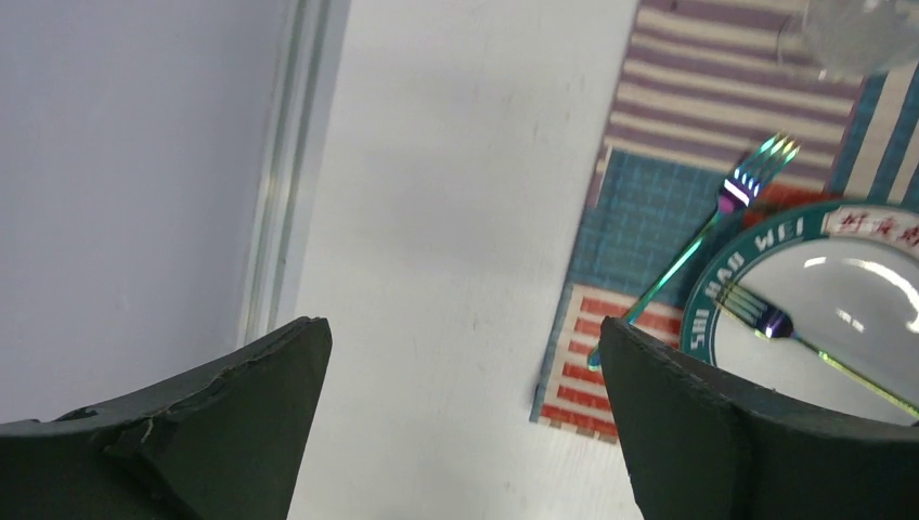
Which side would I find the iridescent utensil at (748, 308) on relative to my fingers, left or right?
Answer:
To center on the iridescent utensil at (748, 308), the arm must translate right.
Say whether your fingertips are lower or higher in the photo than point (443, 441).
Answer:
The fingertips are higher in the photo.
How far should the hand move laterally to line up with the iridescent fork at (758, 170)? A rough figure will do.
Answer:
With respect to the gripper tips, the lateral displacement of the iridescent fork at (758, 170) is 21cm right.
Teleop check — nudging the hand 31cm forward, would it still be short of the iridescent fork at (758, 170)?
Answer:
Nope.
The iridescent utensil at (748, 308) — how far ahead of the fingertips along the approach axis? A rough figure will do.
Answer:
Measured along the approach axis, the fingertips are short of the iridescent utensil at (748, 308) by 11cm.
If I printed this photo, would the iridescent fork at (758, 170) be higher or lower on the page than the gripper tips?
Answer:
The iridescent fork at (758, 170) is higher in the photo.
